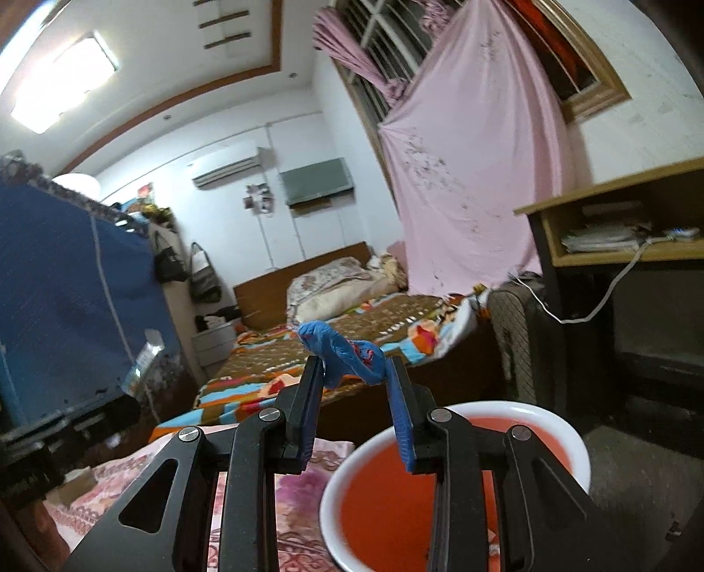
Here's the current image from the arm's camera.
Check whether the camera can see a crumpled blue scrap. Yes
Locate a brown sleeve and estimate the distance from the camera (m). Brown sleeve not visible
